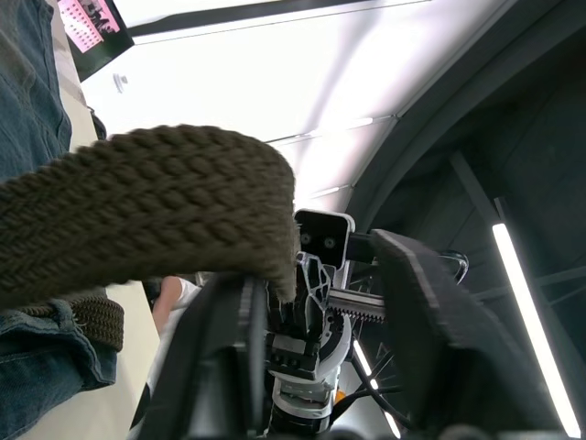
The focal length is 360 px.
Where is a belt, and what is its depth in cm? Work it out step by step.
Position in the image: (138, 211)
Opposite edges: (140, 129), (149, 277)
Apparent size = sqrt((149 - 140)^2 + (277 - 129)^2) = 148 px
Actual size ≈ 3.2 cm
Depth = focal length * actual size / apparent size = 360 * 3.2 / 148 = 7.8 cm
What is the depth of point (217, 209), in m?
0.07
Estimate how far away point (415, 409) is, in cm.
6.7
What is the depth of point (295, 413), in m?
0.31
